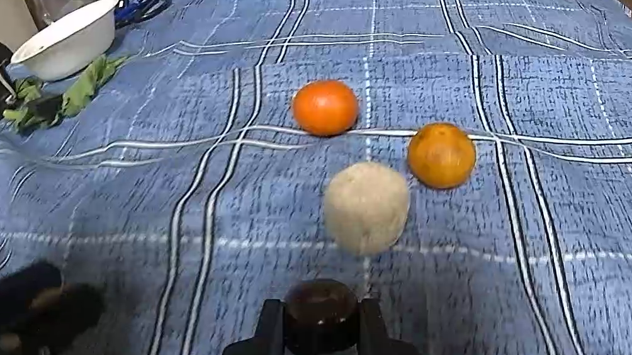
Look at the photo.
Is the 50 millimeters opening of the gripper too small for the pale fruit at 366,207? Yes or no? no
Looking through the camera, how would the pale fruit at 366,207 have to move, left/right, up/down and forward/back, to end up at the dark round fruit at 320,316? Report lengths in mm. 17 millimeters to the left, 32 millimeters down, 34 millimeters back
